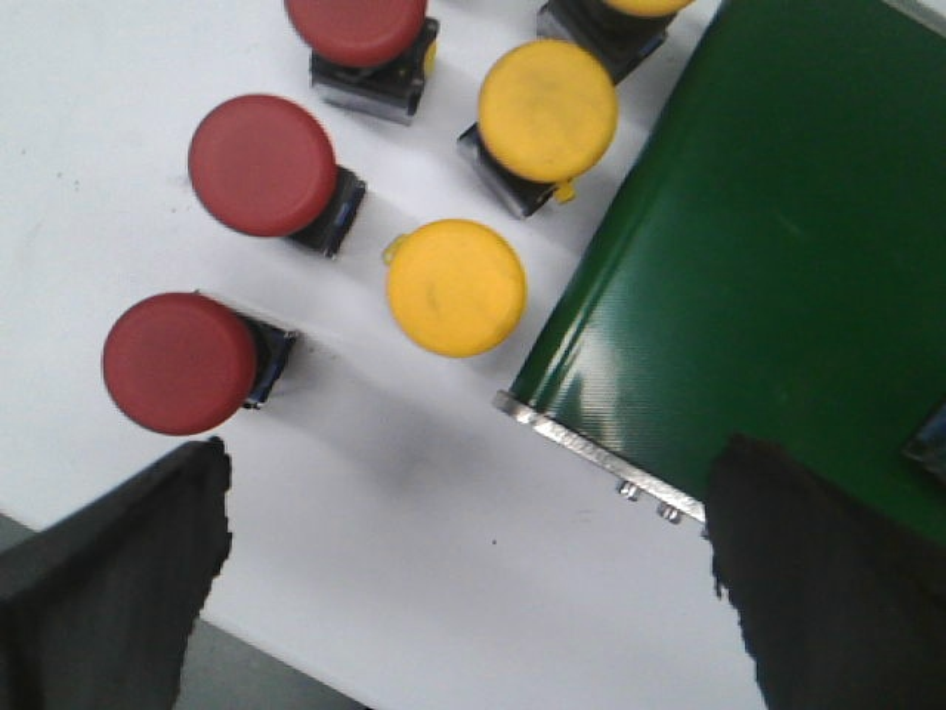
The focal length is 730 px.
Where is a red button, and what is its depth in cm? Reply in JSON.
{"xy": [260, 161], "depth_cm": 19.2}
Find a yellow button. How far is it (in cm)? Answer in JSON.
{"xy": [547, 95], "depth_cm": 19.5}
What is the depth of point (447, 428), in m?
0.271
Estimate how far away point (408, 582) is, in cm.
27.1
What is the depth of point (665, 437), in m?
0.203
